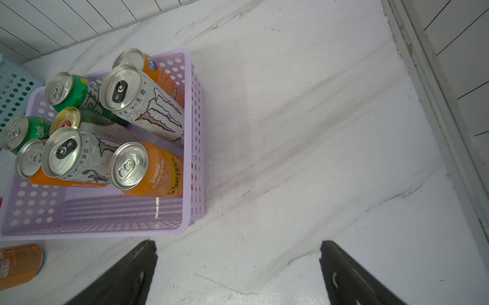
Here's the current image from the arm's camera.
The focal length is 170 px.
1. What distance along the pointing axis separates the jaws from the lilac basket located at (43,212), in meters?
0.173 m
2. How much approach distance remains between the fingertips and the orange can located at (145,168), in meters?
0.104 m
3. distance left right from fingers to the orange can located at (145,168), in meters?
0.108 m left
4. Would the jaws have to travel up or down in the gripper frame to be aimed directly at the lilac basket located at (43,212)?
down
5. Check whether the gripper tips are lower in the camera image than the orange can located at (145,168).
yes
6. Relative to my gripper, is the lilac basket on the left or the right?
left
